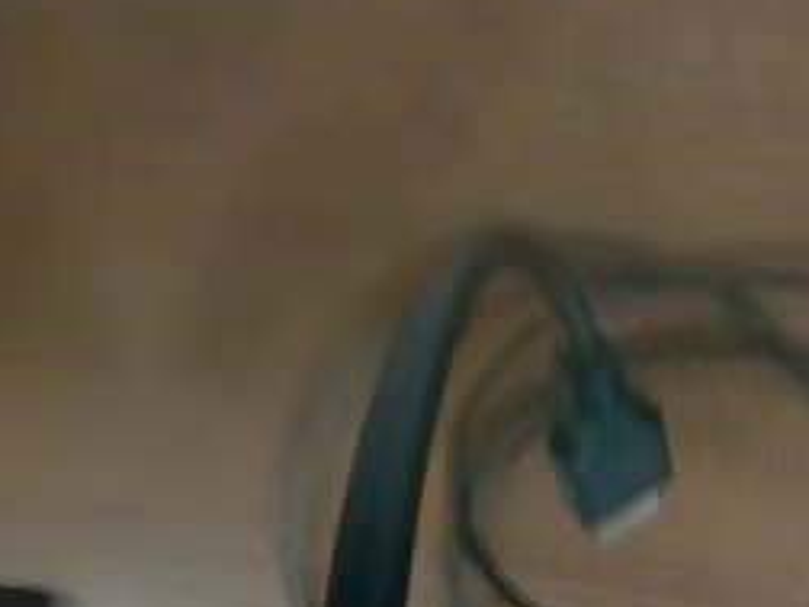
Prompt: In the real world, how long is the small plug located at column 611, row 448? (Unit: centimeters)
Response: 5.3 centimeters

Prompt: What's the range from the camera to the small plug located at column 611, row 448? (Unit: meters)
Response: 0.341 meters

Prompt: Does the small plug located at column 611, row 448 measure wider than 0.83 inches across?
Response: yes

